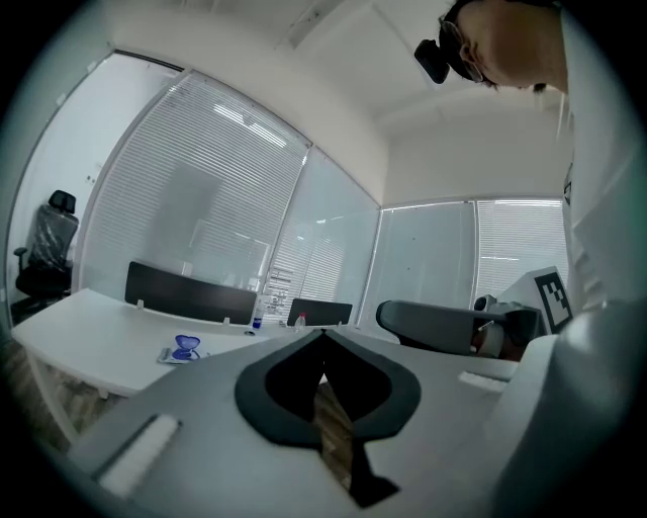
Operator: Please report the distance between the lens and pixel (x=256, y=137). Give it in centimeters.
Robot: Approximately 87.0cm.
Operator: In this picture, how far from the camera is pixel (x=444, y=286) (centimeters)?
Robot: Its depth is about 122.4cm.
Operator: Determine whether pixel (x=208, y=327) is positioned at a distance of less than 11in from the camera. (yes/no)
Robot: no
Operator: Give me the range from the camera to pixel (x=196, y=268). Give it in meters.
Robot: That's 0.730m.
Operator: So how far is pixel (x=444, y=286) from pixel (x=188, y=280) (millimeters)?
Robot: Looks like 1968mm.
